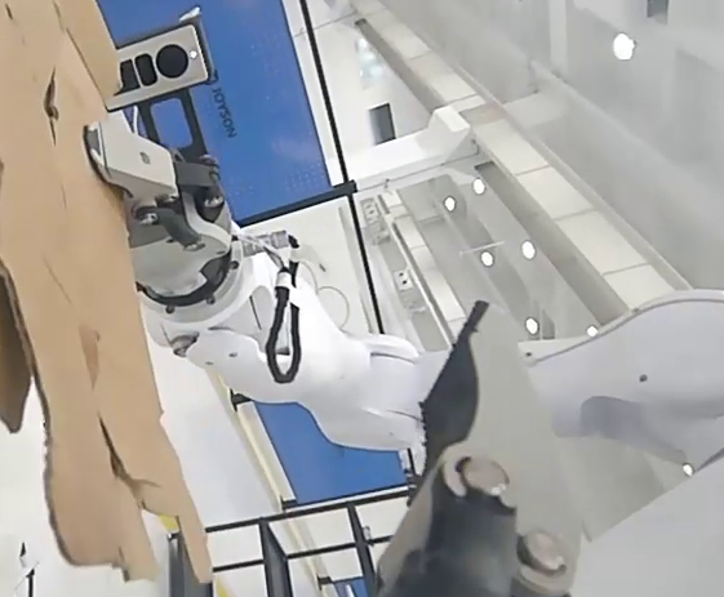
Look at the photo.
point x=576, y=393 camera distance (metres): 0.587
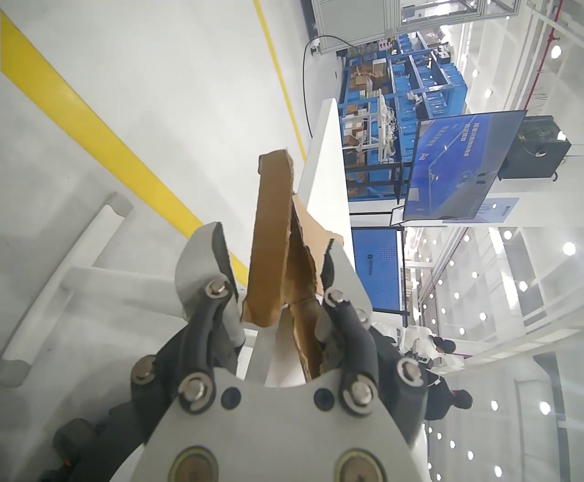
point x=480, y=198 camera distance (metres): 2.273
